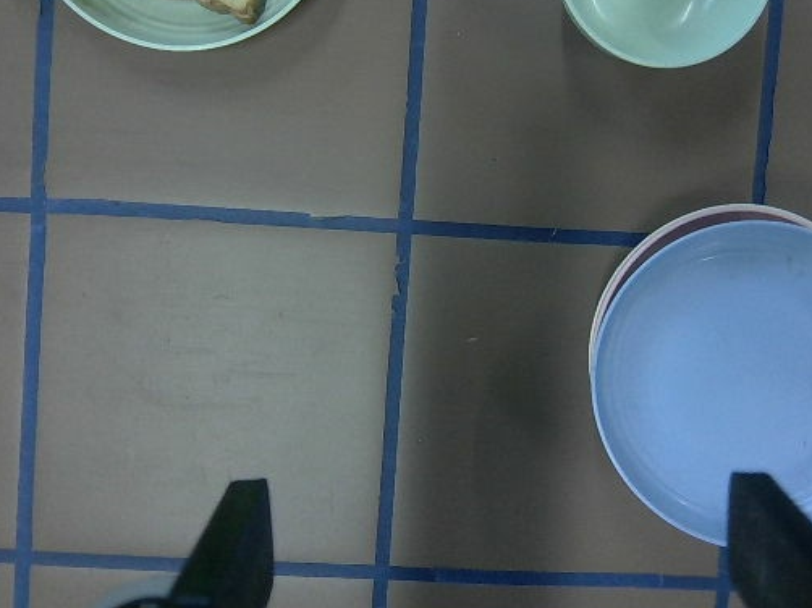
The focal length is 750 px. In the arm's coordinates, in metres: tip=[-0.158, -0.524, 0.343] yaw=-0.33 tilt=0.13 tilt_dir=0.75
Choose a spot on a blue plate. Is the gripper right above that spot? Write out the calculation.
Blue plate: pixel (757, 350)
Where the gripper would land: (429, 307)
Error right in the picture ≈ 0.225 m
Error up in the picture ≈ -0.035 m
Picture right, in the arm's axes = (cos(yaw), sin(yaw)) = (cos(-0.33), sin(-0.33)) = (0.946, -0.324)
Picture up, in the arm's axes = (-sin(yaw), cos(yaw)) = (0.324, 0.946)
Move = error right * picture right + error up * picture up = 0.225 * (0.946, -0.324) + (-0.035) * (0.324, 0.946) = (0.202, -0.106) m
Goal = tip + move = (-0.158, -0.524) + (0.202, -0.106) = (0.044, -0.630) m
Length of the move = sqrt(0.202^2 + (-0.106)^2) = 0.228 m
Lined up (within 0.02 m)? 0.228 >= 0.02, so no
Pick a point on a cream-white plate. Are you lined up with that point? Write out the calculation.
Cream-white plate: pixel (157, 23)
Where the gripper would land: (429, 307)
Error right in the picture ≈ -0.172 m
Error up in the picture ≈ 0.191 m
Picture right, in the arm's axes = (cos(yaw), sin(yaw)) = (cos(-0.33), sin(-0.33)) = (0.946, -0.324)
Picture up, in the arm's axes = (-sin(yaw), cos(yaw)) = (0.324, 0.946)
Move = error right * picture right + error up * picture up = -0.172 * (0.946, -0.324) + 0.191 * (0.324, 0.946) = (-0.101, 0.236) m
Goal = tip + move = (-0.158, -0.524) + (-0.101, 0.236) = (-0.259, -0.288) m
Length of the move = sqrt((-0.101)^2 + 0.236^2) = 0.257 m
Lined up (within 0.02 m)? 0.257 >= 0.02, so no
